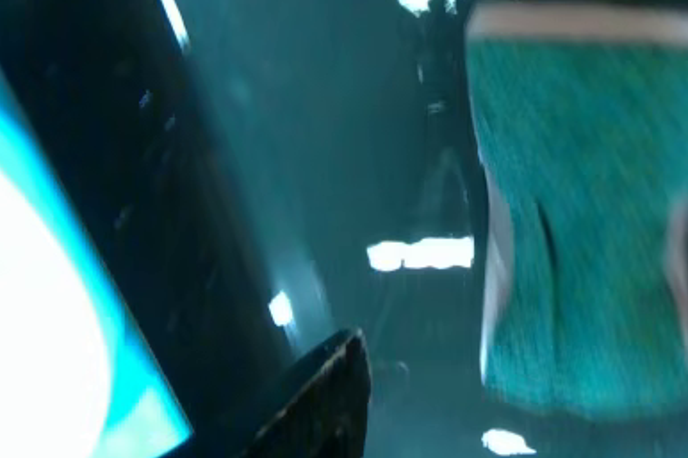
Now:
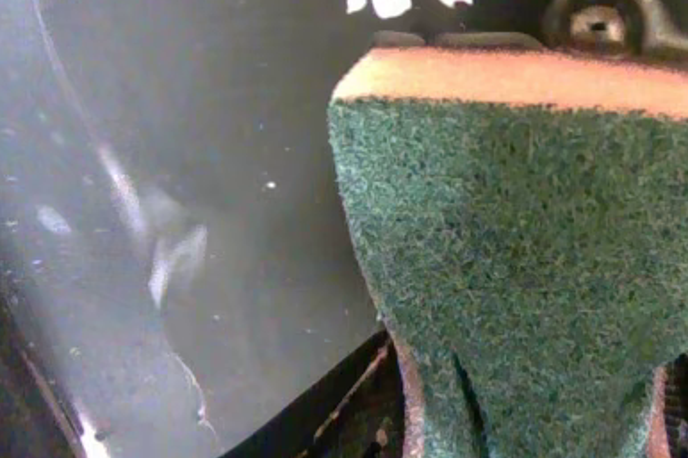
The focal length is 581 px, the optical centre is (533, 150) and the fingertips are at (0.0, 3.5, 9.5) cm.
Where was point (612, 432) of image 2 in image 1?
[641, 244]
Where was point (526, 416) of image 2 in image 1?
[583, 235]
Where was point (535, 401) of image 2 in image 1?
[589, 225]
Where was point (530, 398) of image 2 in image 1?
[586, 223]
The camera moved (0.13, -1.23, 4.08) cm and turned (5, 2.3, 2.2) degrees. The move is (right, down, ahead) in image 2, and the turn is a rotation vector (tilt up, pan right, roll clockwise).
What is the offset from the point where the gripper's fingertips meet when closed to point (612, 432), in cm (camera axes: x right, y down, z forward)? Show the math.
Match in image 1: (641, 244)
Lens distortion: small
Corrected for the turn = (641, 244) rotated by (-5, -2.3, -2.2) degrees = (623, 292)
Disparity in y = 292 - 432 = -140 px
Pixels from centre = 292 - 150 = 142 px
Depth = (focal length * move down - pixels from centre * move ahead) / disparity = (581 * (-1.23) - 142 * 4.08) / (-140) = (-714.63 - 579.36) / (-140) = -1293.99 / (-140) = 9.2 cm
Right of the camera = (x - centre x) * depth / focal length = (612 - 533) * 9.2 / 581 = 1.3 cm
Down from the camera = (y - centre y) * depth / focal length = (432 - 150) * 9.2 / 581 = 4.5 cm
Offset = (right, down, depth) - fingertips = (1.3, 4.5, 9.2) - (0.0, 3.5, 9.5) = (1.3, 1.0, -0.3) cm
Would the fingertips close on that exact spot? yes
